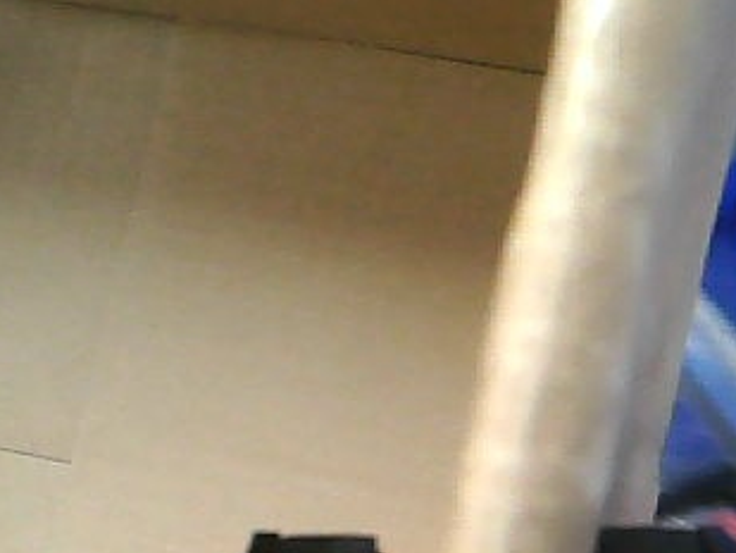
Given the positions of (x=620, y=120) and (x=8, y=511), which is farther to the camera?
(x=8, y=511)

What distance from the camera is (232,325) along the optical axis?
338 mm

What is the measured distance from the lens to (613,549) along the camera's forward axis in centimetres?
10.3

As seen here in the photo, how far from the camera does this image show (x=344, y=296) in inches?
13.12

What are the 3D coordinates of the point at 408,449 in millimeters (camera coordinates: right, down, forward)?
(11, 47, 317)

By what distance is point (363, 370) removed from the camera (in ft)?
1.067

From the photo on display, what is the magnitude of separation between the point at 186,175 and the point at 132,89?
1.21 inches

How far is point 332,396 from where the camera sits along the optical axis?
1.064 feet

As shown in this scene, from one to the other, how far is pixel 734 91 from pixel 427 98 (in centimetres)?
19.4

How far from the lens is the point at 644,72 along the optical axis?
9.0 centimetres

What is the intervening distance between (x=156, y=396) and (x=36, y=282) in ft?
0.174

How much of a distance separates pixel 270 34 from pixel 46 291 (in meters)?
0.099

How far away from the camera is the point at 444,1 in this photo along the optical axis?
0.978ft

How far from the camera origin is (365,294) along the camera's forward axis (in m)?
0.332

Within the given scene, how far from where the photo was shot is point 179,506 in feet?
1.076

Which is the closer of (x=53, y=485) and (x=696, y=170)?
(x=696, y=170)

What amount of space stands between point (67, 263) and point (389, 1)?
0.412 ft

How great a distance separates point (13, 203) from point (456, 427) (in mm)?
149

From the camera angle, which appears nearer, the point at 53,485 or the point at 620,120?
the point at 620,120

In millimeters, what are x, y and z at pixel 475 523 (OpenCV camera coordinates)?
(8, 19, 91)

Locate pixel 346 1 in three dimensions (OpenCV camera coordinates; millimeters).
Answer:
(-5, -72, 309)
